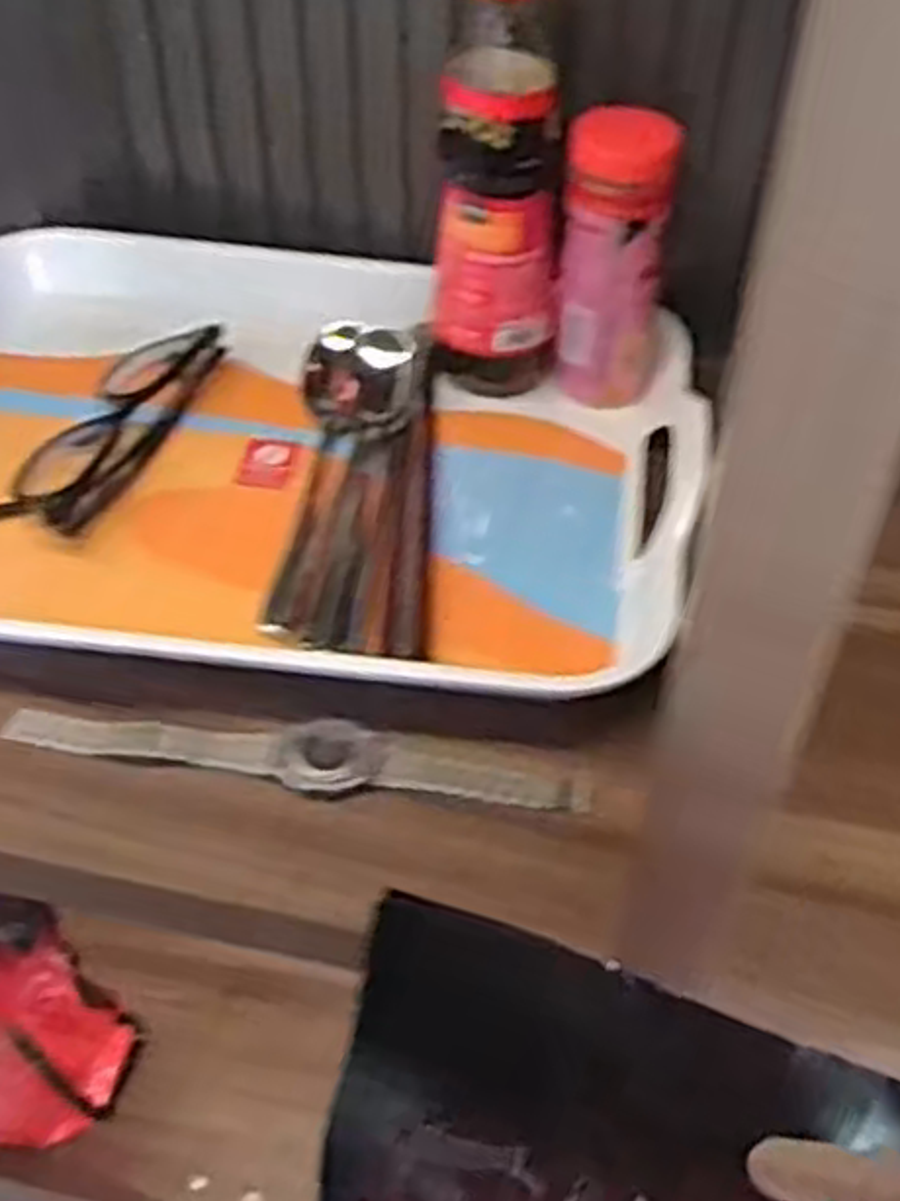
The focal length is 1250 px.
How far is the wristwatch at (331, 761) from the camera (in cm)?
46.0
